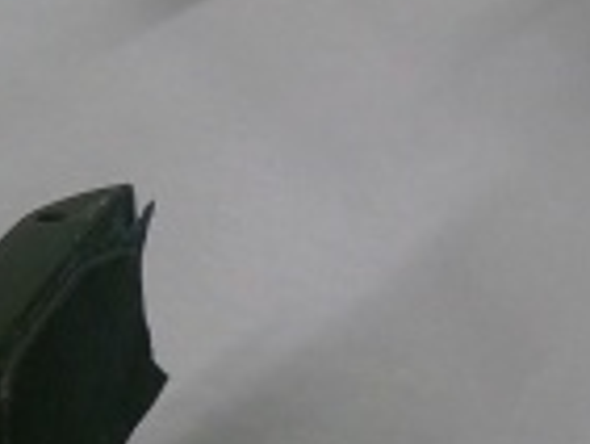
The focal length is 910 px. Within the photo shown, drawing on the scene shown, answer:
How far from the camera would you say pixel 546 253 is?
0.509 feet

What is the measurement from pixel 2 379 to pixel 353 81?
0.112 meters

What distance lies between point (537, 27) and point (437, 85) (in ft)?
0.098

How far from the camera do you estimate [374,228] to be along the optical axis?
0.500 feet

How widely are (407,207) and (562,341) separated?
1.35 inches

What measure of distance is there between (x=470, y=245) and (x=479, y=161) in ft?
0.059

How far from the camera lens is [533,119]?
0.170 meters

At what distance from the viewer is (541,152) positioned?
0.545 ft

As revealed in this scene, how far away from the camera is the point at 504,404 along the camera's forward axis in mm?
140

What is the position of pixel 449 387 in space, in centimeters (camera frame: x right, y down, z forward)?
(2.4, 2.6, 14.0)

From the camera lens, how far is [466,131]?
0.166m

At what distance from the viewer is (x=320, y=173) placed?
156 millimetres

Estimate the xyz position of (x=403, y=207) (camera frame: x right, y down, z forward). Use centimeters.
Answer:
(1.9, -0.2, 15.5)

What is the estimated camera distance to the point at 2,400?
0.067 m

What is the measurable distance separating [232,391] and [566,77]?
0.306ft

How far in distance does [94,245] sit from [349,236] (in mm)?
69

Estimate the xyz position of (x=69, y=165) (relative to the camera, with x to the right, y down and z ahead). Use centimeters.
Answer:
(-3.6, -0.9, 14.9)

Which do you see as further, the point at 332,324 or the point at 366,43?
the point at 366,43

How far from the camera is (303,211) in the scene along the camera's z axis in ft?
0.498
